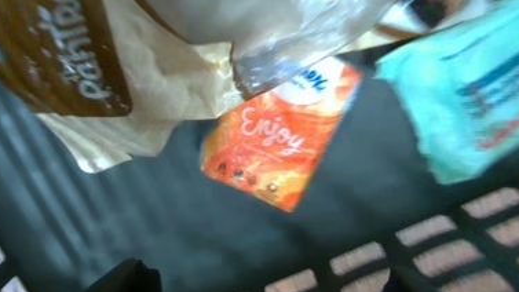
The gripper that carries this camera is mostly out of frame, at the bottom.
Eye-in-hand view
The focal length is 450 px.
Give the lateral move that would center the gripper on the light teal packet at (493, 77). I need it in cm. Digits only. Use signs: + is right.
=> +10.2
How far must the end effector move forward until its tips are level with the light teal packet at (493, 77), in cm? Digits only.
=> 12.0
